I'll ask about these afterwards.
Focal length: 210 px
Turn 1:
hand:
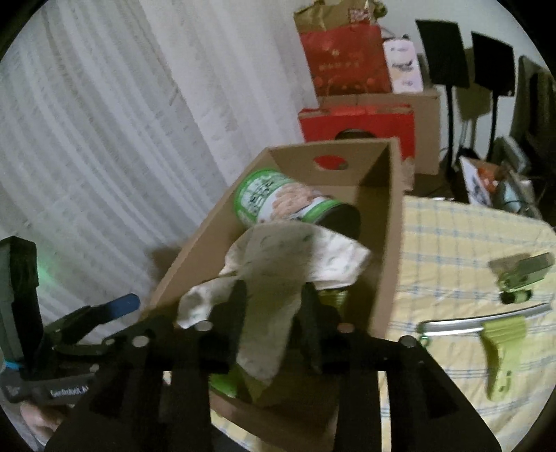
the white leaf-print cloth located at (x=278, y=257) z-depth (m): 0.190
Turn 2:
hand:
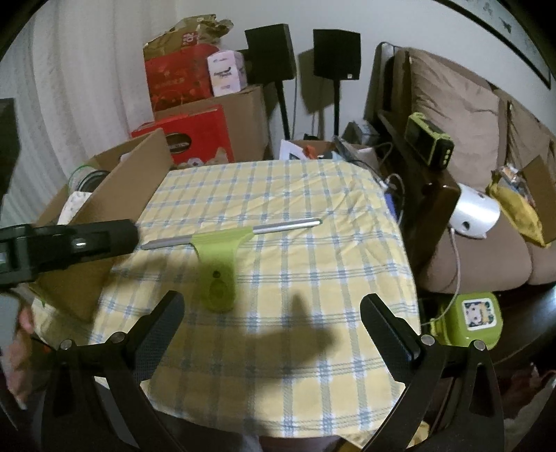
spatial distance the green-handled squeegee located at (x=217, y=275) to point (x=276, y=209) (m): 0.127
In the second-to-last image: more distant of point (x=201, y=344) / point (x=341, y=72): point (x=341, y=72)
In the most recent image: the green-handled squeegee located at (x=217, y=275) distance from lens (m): 0.199
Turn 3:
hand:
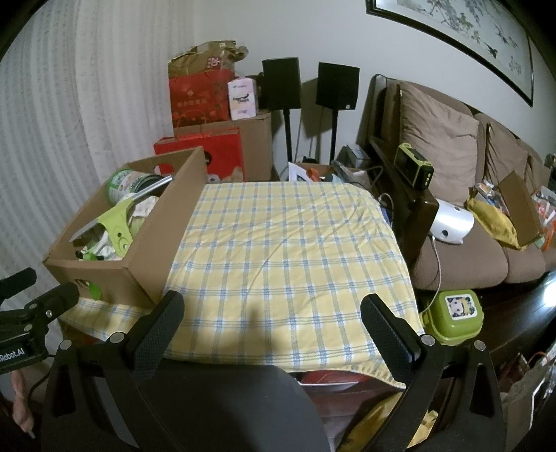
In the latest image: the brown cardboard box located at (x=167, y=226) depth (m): 0.298
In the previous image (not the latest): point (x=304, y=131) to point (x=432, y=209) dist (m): 0.830
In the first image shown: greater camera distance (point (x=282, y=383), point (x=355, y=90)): point (x=355, y=90)
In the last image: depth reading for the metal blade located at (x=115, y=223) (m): 0.262
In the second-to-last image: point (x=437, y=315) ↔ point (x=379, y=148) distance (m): 0.609
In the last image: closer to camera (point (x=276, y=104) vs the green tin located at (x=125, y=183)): green tin located at (x=125, y=183)
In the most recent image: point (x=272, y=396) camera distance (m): 0.167
